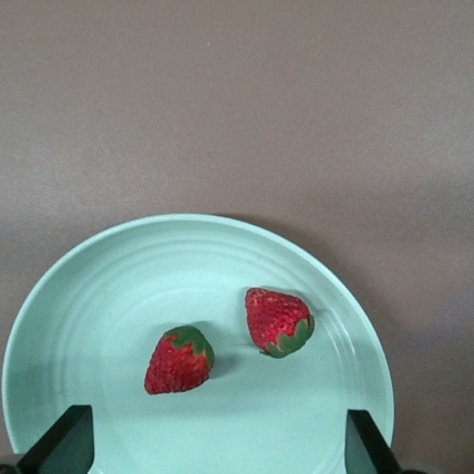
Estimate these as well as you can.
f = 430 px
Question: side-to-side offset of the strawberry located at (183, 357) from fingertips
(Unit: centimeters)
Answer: Best guess: 2.0 cm to the left.

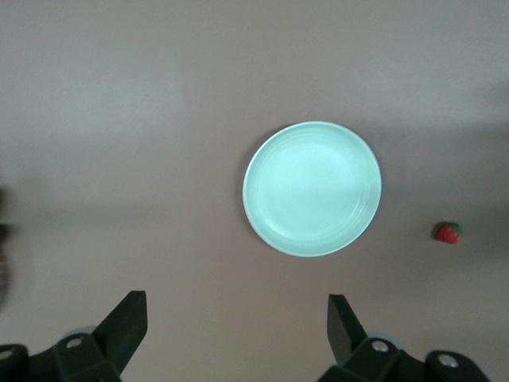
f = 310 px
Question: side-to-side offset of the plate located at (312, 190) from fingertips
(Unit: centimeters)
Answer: Best guess: 9.3 cm to the right.

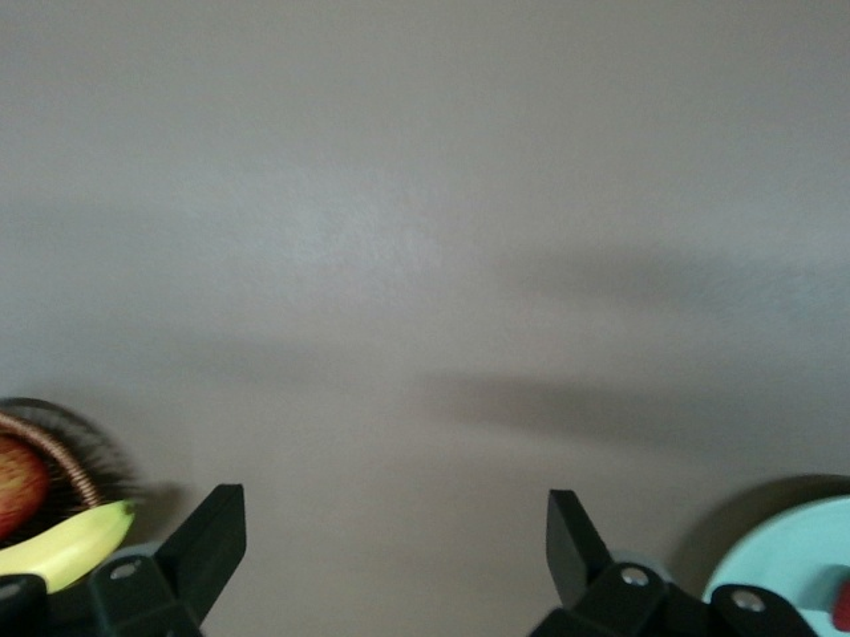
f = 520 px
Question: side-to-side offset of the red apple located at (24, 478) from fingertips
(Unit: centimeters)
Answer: Best guess: 26.6 cm to the left.

